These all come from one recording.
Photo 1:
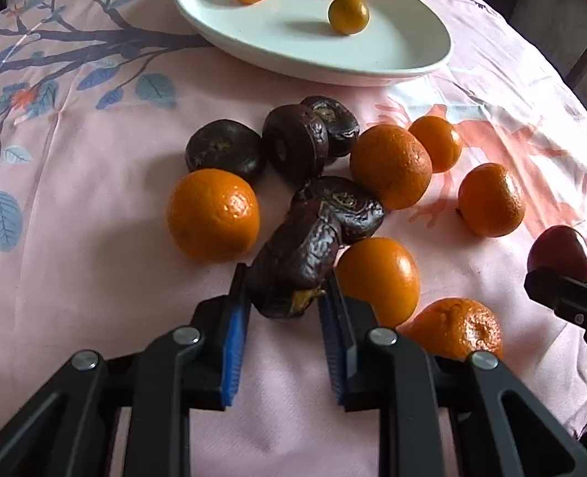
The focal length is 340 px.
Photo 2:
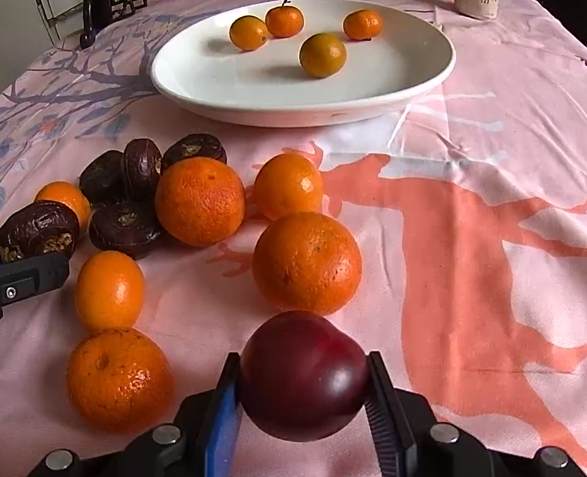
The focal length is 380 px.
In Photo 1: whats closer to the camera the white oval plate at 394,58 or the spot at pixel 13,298 the spot at pixel 13,298
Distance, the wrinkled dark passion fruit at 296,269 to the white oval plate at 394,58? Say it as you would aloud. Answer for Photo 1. twenty-four centimetres
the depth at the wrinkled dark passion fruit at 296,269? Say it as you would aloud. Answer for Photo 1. ten centimetres
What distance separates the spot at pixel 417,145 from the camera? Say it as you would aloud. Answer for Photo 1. sixteen centimetres
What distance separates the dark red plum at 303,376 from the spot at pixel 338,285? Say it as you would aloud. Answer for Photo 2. five centimetres
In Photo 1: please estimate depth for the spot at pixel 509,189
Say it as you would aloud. sixteen centimetres
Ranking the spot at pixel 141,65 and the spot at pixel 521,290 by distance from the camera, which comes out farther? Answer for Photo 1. the spot at pixel 141,65
